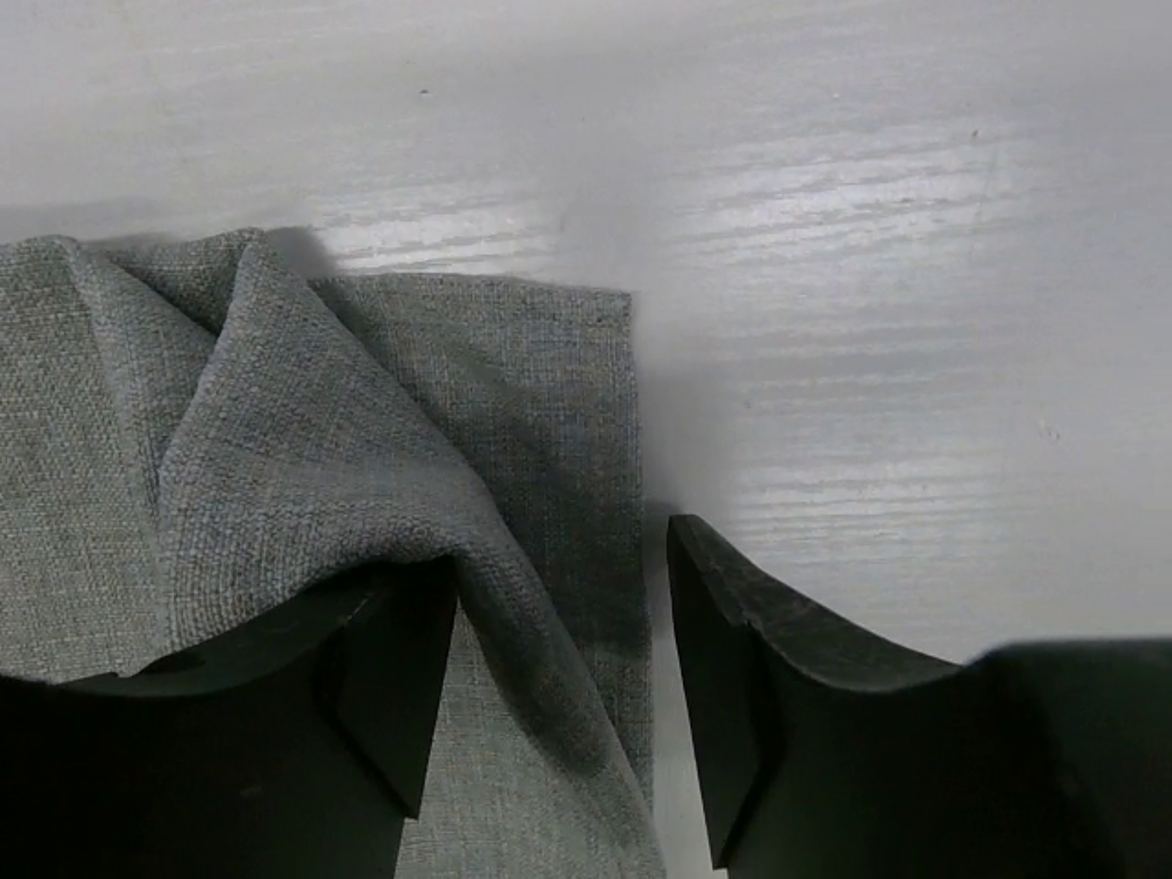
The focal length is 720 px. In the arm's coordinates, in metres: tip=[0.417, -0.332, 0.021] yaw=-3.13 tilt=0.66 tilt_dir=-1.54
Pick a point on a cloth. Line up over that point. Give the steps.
Cloth: at (229, 429)
Going straight down, the gripper lands at: (563, 527)
Offset right in the image ≈ -0.050 m
Offset up in the image ≈ 0.028 m
Image right, in the arm's axes = (cos(yaw), sin(yaw)) = (cos(-3.13), sin(-3.13)) = (-1.000, -0.012)
Image up, in the arm's axes = (-sin(yaw), cos(yaw)) = (0.012, -1.000)
Move = offset right * image right + offset up * image up = -0.050 * (-1.000, -0.012) + 0.028 * (0.012, -1.000) = (0.050, -0.027) m
New position = tip + move = (0.417, -0.332) + (0.050, -0.027) = (0.467, -0.359) m
Length of the move = sqrt(0.050^2 + (-0.027)^2) = 0.057 m
Lined up before moving (within 0.02 m)? 0.057 >= 0.02, so no
